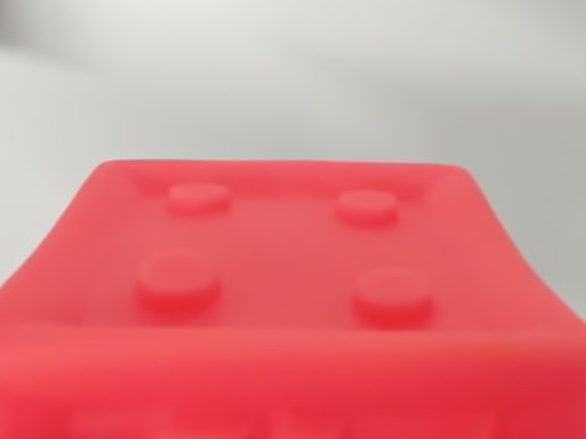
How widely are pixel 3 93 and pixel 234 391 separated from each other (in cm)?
17.1

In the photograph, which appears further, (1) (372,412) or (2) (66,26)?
(2) (66,26)

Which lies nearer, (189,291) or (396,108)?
(189,291)

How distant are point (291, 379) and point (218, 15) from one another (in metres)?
0.156

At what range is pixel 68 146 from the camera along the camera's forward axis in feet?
0.697

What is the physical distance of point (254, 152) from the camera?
0.699ft

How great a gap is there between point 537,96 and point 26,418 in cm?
17.8

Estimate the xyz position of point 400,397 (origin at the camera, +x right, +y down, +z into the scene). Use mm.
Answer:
(9, 14, 62)

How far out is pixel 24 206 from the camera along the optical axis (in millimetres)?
218

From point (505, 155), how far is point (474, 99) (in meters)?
0.019

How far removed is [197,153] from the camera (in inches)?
8.39

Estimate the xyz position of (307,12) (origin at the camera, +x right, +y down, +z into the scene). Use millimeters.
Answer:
(4, -55, 200)

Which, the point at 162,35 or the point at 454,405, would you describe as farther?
the point at 162,35

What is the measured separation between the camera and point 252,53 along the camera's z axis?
0.204 metres

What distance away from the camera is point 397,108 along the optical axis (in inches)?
8.22

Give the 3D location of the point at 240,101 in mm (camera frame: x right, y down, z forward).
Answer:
(-15, -33, 208)

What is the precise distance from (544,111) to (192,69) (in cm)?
9.8

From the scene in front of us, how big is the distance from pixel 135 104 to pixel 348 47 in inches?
2.39

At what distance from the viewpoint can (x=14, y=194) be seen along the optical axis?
217 mm

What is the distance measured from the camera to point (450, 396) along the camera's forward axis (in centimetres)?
6.2

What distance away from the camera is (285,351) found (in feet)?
0.200
